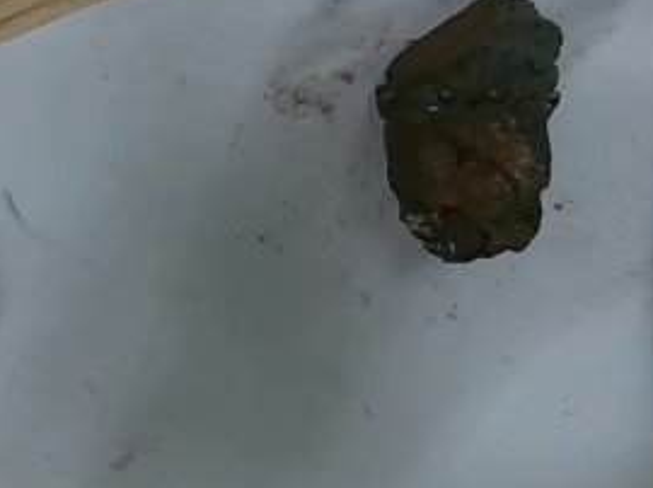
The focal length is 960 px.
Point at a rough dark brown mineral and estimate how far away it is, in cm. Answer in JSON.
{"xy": [467, 97], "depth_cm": 10.1}
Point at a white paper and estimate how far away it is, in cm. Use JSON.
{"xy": [269, 455], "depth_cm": 13.9}
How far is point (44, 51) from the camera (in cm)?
11.6
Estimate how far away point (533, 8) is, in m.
0.104
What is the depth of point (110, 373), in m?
0.134
